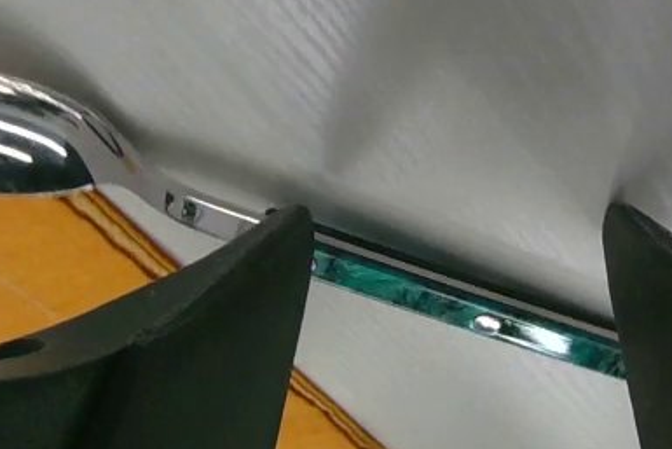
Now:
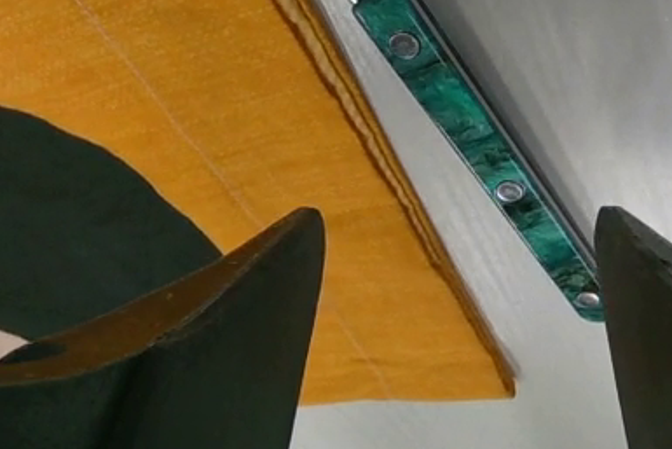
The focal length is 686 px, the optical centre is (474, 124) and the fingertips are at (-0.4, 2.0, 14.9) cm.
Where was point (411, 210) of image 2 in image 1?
[330, 413]
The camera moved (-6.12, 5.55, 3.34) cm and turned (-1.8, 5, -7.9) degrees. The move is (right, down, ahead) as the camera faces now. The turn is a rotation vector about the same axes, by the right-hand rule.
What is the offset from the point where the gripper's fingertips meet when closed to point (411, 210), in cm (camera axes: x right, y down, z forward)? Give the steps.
In image 1: (330, 413)
Lens distortion: small
Without the rotation = (330, 413) rotated by (1.8, -5, 7.9) degrees = (231, 368)
Shift in x = 231 − 411 = -180 px
Pixels from centre = 231 − 474 = -243 px
Depth = (focal length × move right − pixels from centre × move ahead) ÷ shift = (686 × (-6.12) − (-243) × 3.34) ÷ (-180) = (-4198.32 − (-811.62)) ÷ (-180) = -3386.7 ÷ (-180) = 18.8 cm
Right of the camera = (x − centre x) × depth ÷ focal length = (411 − 474) × 18.8 ÷ 686 = -1.7 cm
Down from the camera = (y − centre y) × depth ÷ focal length = (210 − 124) × 18.8 ÷ 686 = 2.4 cm
Offset = (right, down, depth) − fingertips = (-1.7, 2.4, 18.8) − (-0.4, 2.0, 14.9) = (-1.3, 0.4, 3.9) cm
Would the fingertips close on that exact spot? no
